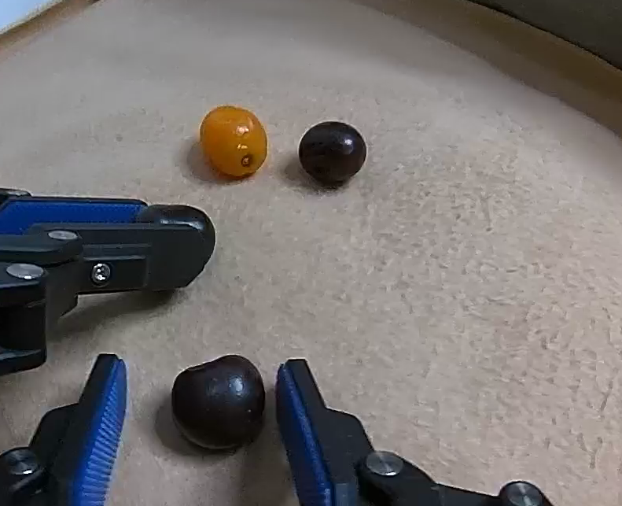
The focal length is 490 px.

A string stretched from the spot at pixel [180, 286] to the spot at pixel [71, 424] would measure 6cm.
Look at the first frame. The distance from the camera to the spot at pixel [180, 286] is 14cm.
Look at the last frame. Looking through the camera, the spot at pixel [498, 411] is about 13cm away.
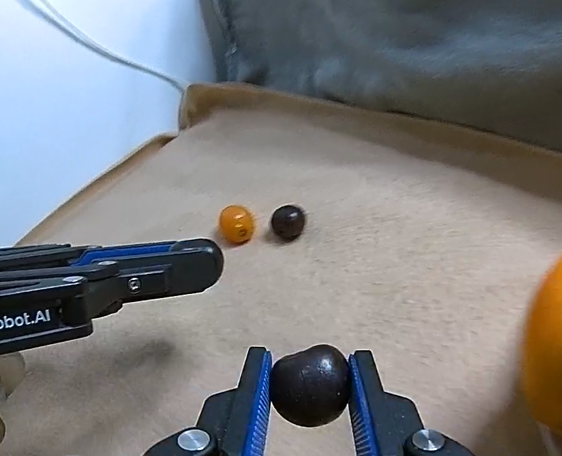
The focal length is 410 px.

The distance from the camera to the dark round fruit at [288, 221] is 27cm.
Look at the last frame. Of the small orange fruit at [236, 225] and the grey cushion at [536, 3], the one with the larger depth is the small orange fruit.
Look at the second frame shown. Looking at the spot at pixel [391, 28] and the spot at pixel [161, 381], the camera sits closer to the spot at pixel [161, 381].
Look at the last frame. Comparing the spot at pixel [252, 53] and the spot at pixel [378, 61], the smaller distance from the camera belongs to the spot at pixel [378, 61].
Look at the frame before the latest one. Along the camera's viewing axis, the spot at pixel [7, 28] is 24cm out.
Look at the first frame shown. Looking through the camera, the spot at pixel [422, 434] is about 12cm away.
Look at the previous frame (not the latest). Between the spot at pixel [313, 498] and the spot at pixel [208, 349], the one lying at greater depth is the spot at pixel [208, 349].
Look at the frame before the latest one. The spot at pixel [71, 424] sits 8cm from the camera.
